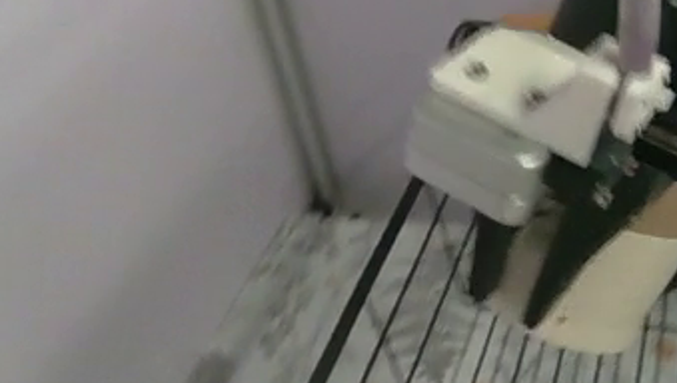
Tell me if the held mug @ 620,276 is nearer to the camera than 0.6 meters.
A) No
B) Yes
B
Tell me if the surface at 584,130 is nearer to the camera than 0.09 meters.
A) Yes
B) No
B
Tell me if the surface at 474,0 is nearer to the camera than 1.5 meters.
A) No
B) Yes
B
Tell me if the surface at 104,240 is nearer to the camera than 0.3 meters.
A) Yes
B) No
B
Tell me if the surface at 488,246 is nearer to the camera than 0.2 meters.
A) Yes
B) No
B
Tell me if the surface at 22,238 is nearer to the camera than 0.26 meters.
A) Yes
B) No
B
